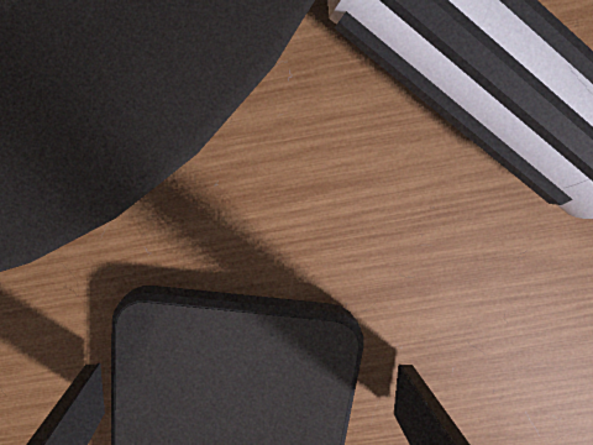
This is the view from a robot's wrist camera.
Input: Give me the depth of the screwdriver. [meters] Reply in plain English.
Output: The z-distance from the camera to the screwdriver is 0.07 m.
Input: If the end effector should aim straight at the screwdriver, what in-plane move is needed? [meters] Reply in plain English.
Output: Lining the jaws up with the screwdriver requires a translation of 0.05 m right and 0.08 m up.
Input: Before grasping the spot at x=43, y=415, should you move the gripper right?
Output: Nope
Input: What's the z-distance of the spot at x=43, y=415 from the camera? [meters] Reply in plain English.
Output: The camera is separated from the spot at x=43, y=415 by 0.12 m.
